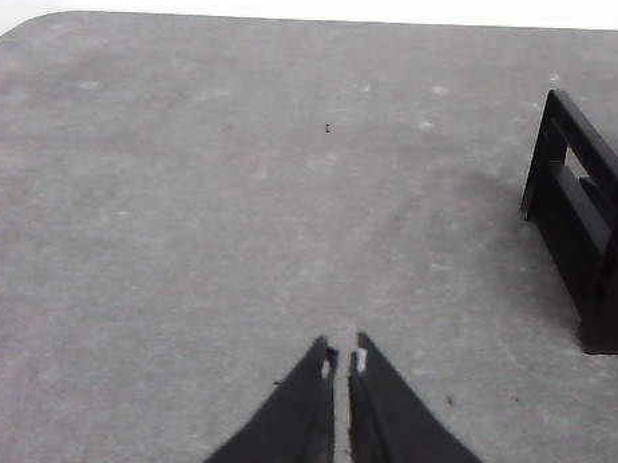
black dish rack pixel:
[613, 250]
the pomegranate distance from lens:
Pomegranate not found
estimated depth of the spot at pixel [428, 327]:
29.1 centimetres
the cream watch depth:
Not visible
